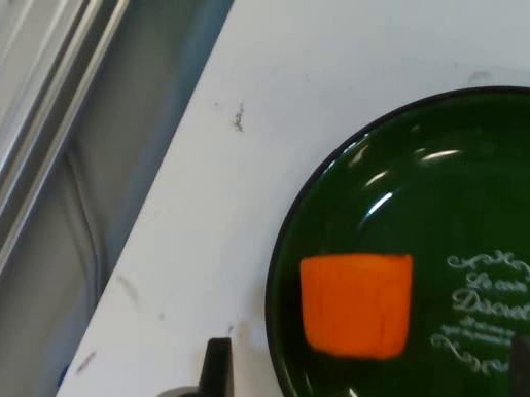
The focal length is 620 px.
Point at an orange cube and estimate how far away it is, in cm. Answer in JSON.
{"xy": [355, 304], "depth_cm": 30.2}
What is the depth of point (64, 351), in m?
0.786
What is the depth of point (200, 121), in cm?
41.4
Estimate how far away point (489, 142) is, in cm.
34.5
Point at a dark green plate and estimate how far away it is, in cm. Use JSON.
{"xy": [481, 175], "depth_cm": 34.8}
